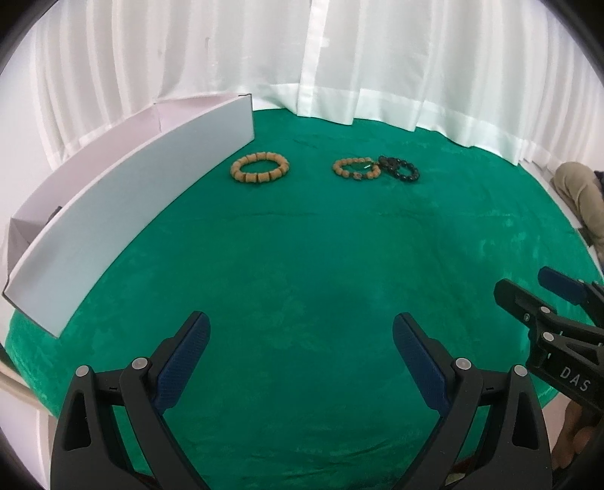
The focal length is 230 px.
the spot at (279, 306) z-depth (m): 0.195
camera depth of the spot at (218, 141) (m): 0.340
spatial distance the spot at (270, 446) to the spot at (199, 152) (m): 0.371
depth reading for the spot at (199, 152) (m): 0.312
depth of the spot at (316, 72) (m): 0.448
the spot at (382, 246) range from camera (m): 0.242
the spot at (270, 446) distance from lens (m): 0.116
dist the spot at (279, 306) to the spot at (218, 141) (m): 0.294
